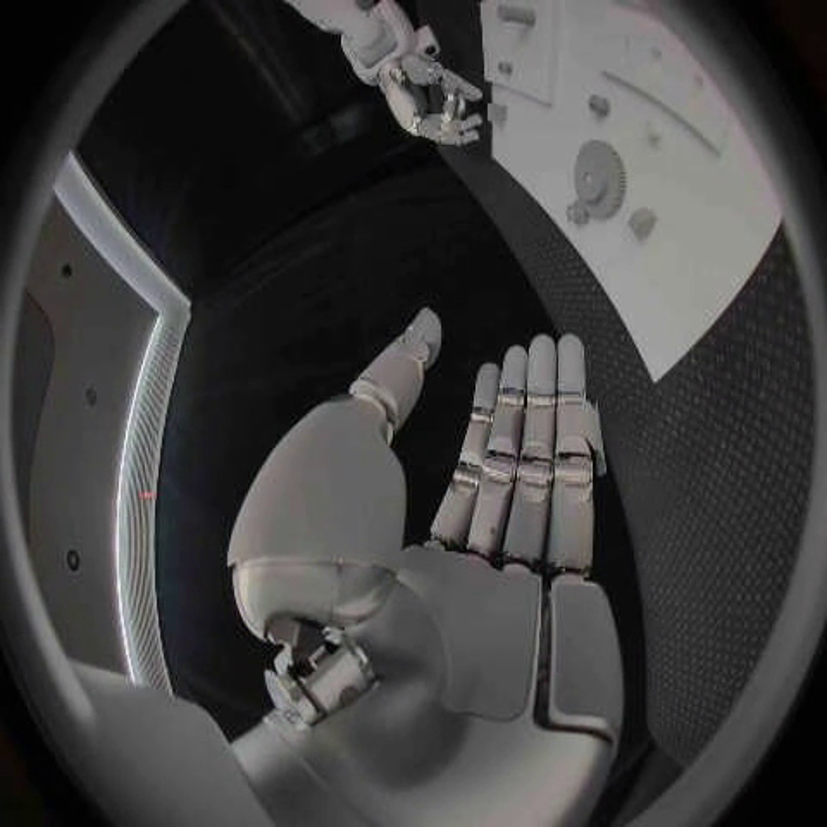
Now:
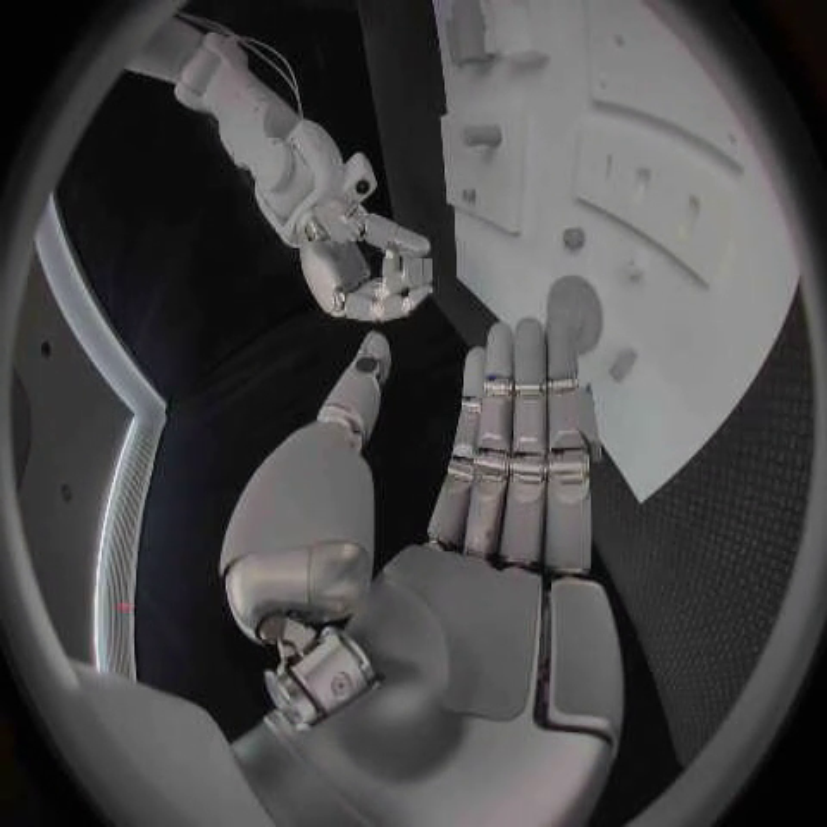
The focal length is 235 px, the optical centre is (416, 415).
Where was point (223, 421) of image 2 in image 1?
[249, 309]
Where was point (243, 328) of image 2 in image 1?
[271, 220]
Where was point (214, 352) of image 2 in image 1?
[241, 246]
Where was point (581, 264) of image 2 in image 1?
[606, 130]
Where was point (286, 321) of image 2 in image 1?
[316, 212]
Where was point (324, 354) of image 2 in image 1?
[354, 241]
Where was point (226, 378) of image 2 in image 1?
[253, 269]
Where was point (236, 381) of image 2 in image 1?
[264, 271]
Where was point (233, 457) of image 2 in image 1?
[259, 341]
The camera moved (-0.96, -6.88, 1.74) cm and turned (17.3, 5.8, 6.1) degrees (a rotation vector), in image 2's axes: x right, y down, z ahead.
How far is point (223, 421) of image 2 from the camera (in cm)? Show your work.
Match in image 1: (249, 309)
Lens distortion: too large to triangulate
Depth by eye ≈ 98.5 cm
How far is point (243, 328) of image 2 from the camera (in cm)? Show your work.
Match in image 1: (271, 220)
Lens distortion: too large to triangulate
Depth by eye ≈ 120.2 cm
